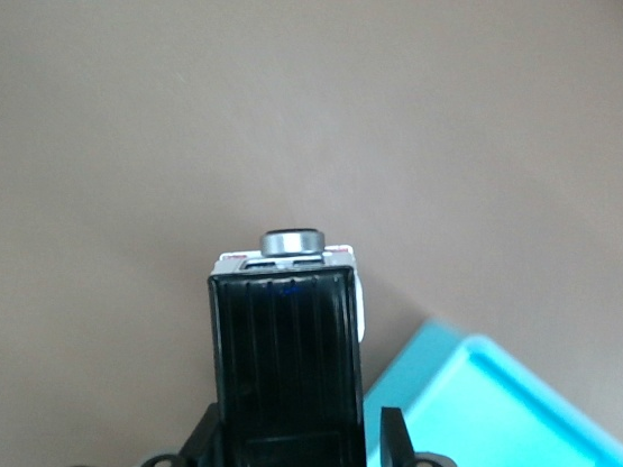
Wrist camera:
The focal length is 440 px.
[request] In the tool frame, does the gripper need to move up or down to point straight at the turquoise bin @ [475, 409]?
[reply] Down.
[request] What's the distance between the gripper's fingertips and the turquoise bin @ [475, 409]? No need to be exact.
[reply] 27 centimeters.
